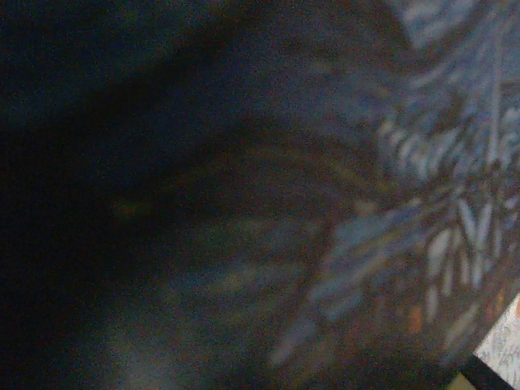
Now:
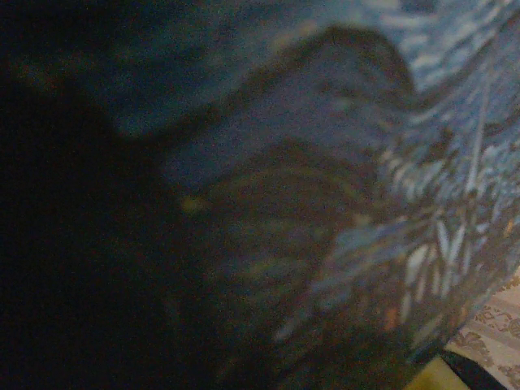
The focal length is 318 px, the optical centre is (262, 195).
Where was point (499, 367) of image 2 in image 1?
out of view
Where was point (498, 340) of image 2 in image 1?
out of view
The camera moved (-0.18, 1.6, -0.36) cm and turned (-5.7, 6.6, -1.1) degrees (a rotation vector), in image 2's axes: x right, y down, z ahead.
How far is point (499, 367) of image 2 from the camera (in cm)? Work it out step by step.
Same point in image 1: out of view, so can't triangulate
Depth by eye ≈ 50.7 cm
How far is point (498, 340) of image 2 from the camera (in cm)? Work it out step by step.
Same point in image 1: out of view, so can't triangulate
Depth by eye ≈ 51.5 cm
